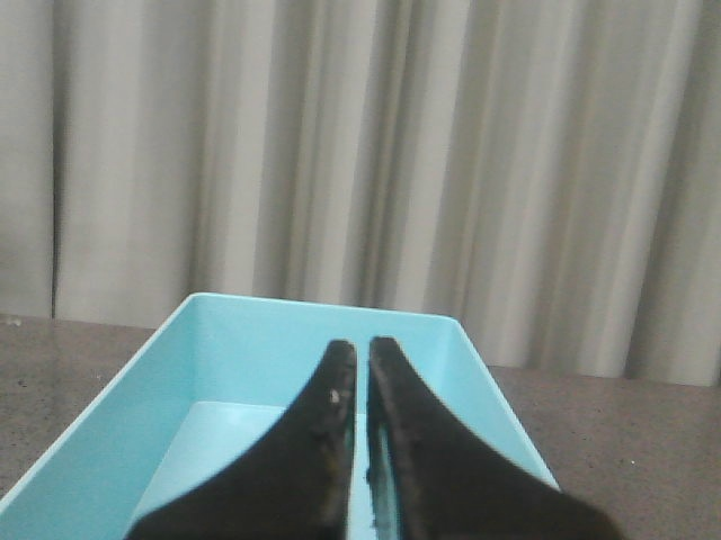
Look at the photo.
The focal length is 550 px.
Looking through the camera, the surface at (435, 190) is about 65.2 centimetres away.
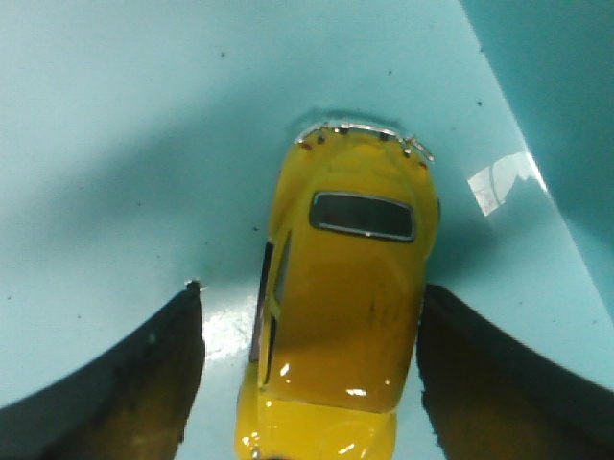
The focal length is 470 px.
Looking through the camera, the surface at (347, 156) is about 12.0 centimetres away.
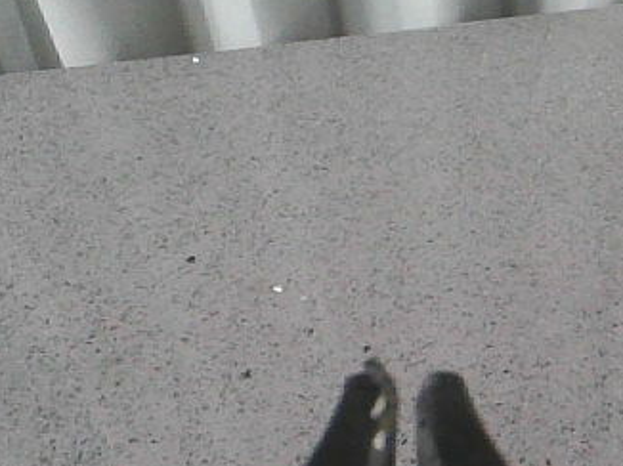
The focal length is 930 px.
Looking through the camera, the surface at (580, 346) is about 44.4 centimetres away.
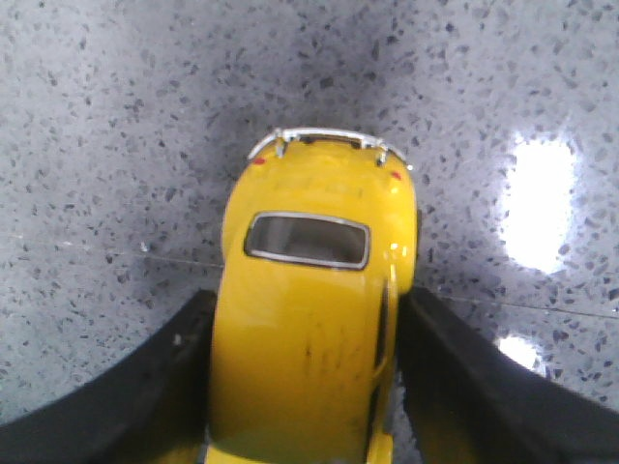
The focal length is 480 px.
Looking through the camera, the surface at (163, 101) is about 13.3 centimetres away.
